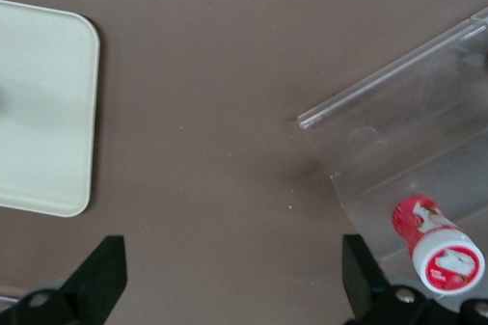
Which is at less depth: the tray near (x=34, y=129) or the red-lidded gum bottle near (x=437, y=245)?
Closer: the red-lidded gum bottle
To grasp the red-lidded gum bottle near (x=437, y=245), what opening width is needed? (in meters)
0.052 meters or so.
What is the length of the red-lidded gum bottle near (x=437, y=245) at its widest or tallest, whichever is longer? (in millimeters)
It comes to about 99 millimeters.
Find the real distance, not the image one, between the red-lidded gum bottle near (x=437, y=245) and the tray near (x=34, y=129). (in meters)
Roughly 0.472 meters in a straight line.
